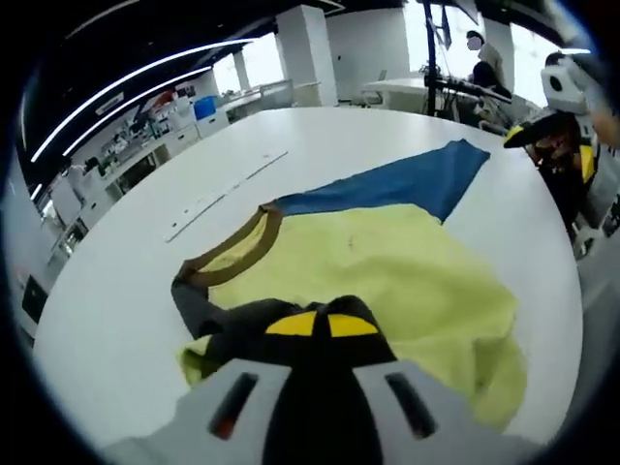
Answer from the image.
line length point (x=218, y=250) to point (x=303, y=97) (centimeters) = 384.5
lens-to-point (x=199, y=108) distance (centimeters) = 181.2
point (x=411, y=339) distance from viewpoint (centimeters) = 11.7
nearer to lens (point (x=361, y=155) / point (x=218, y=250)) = point (x=218, y=250)
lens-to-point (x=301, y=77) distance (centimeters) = 353.4
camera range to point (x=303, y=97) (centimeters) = 320.3
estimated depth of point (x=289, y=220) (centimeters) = 24.0
